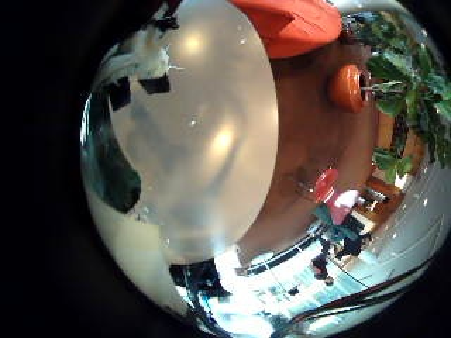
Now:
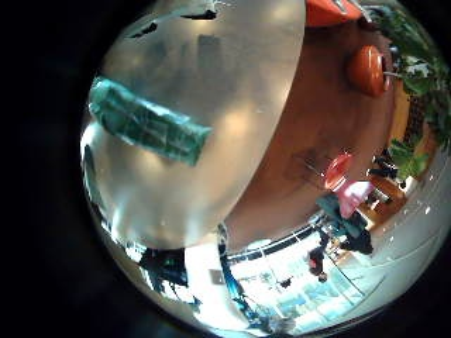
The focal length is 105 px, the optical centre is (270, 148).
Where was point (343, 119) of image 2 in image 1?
[327, 135]
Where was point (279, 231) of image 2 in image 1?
[281, 244]
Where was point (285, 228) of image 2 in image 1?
[286, 241]
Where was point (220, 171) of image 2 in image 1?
[245, 212]
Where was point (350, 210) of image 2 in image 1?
[340, 218]
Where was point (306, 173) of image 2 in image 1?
[298, 189]
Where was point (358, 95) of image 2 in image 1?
[340, 110]
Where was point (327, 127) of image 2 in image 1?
[313, 146]
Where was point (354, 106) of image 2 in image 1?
[337, 122]
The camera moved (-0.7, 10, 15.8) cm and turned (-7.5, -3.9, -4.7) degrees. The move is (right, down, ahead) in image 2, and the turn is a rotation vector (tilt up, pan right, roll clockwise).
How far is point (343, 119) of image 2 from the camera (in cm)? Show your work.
In image 1: (327, 135)
Lens distortion: too large to triangulate
Depth by eye ~ 128.0 cm
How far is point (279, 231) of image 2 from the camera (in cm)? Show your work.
In image 1: (281, 244)
Lens distortion: too large to triangulate
Depth by eye ~ 204.0 cm
